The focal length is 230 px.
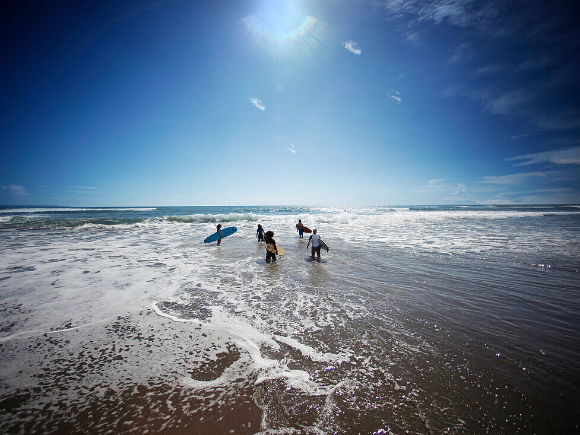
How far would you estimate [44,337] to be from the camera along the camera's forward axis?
4.32 m

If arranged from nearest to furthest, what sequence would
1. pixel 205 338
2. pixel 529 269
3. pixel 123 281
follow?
pixel 205 338 < pixel 123 281 < pixel 529 269

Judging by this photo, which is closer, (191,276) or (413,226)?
(191,276)

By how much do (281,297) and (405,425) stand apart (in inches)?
167

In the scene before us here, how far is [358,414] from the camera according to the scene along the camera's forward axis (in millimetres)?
2851

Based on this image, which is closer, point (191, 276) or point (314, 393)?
point (314, 393)

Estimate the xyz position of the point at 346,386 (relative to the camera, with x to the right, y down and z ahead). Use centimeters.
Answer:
(79, 243, 328)

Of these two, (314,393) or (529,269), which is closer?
(314,393)

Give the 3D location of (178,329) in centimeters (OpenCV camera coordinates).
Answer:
(-244, 244, 477)

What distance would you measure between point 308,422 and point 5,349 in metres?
5.63

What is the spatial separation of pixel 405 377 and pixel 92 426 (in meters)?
4.16

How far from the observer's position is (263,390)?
315 cm

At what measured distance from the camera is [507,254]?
1184 centimetres

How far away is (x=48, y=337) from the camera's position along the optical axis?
14.2ft

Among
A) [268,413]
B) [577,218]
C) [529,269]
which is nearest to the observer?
[268,413]

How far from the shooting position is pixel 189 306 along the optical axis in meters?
5.90

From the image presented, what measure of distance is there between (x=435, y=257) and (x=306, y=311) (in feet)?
28.3

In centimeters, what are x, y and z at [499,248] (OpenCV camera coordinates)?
(1163, 181, 1335)

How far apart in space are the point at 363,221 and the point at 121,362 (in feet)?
114

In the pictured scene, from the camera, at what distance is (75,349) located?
3.99 metres

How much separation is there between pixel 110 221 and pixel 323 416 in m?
40.9

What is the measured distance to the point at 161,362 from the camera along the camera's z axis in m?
3.70

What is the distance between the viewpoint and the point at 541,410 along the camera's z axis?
3.02m
